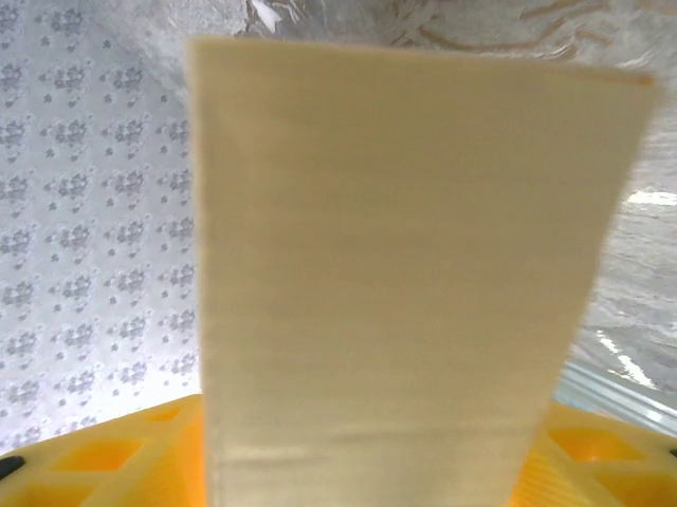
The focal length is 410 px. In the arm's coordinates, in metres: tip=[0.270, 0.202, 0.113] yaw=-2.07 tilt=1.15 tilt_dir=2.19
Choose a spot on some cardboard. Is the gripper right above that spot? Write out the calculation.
Cardboard: pixel (405, 206)
Going straight down, the gripper lands at: (622, 105)
Offset right in the picture ≈ -0.018 m
Offset up in the picture ≈ 0.047 m (measured in the arm's xy plane; from this camera angle, the point appears below the landing spot)
Picture right, in the arm's axes = (cos(yaw), sin(yaw)) = (cos(-2.07), sin(-2.07)) = (-0.479, -0.878)
Picture up, in the arm's axes = (-sin(yaw), cos(yaw)) = (0.878, -0.479)
Move = offset right × picture right + offset up × picture up = -0.018 × (-0.479, -0.878) + 0.047 × (0.878, -0.479) = (0.050, -0.007) m
New position = tip + move = (0.270, 0.202) + (0.050, -0.007) = (0.320, 0.195) m
Distance to move = √(0.050² + (-0.007)²) = 0.050 m
Lined up (within 0.02 m)? 0.050 ≥ 0.02, so no
